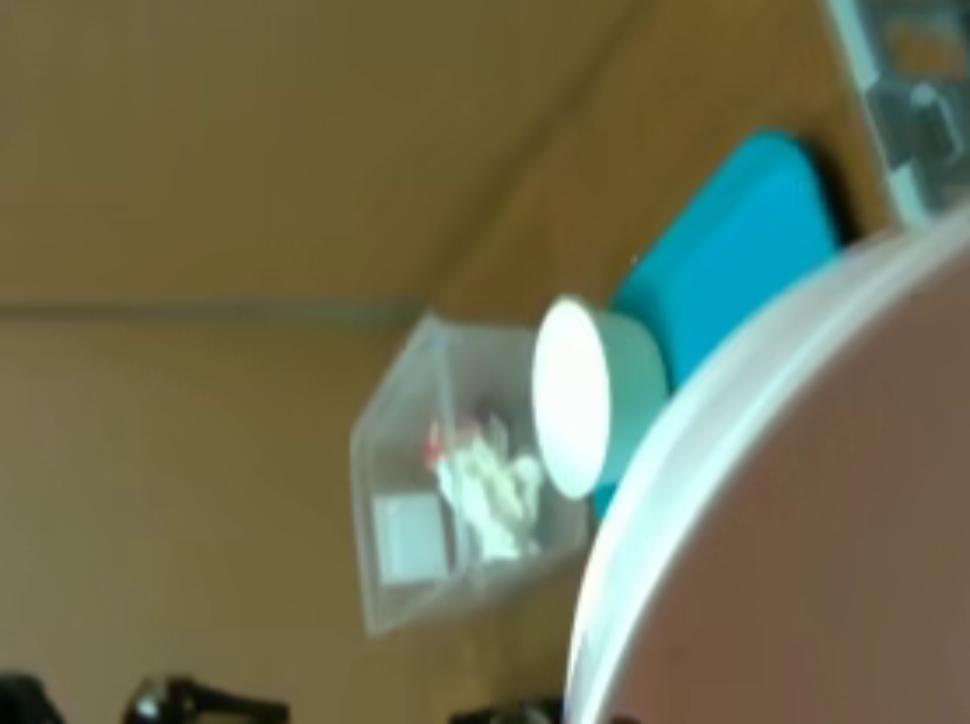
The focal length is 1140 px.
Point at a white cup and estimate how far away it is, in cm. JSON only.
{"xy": [600, 375], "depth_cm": 65.3}
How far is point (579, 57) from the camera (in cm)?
77.7
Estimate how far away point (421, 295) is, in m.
1.206
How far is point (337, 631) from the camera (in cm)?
120.8
